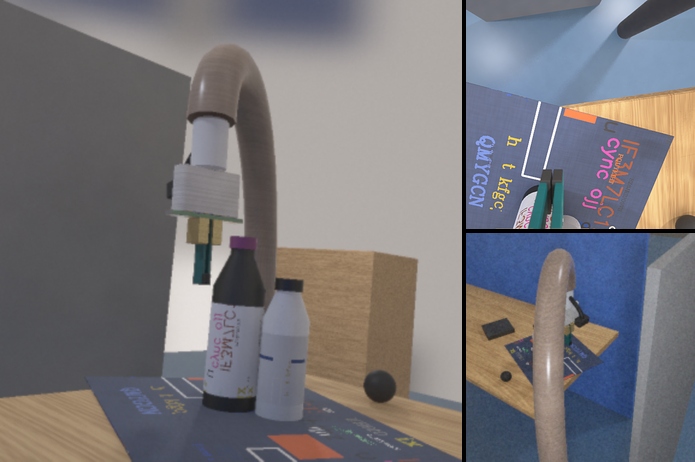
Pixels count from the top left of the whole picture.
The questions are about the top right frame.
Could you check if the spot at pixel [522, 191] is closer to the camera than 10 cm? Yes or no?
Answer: No.
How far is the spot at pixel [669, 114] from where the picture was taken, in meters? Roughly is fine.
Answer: 0.26 m.
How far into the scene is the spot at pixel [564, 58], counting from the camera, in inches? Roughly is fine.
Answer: 39 in.
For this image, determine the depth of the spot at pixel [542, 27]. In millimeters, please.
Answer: 955 mm.
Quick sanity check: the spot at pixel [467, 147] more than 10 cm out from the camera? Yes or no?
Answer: Yes.
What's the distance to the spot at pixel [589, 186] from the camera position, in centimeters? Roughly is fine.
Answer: 27 cm.
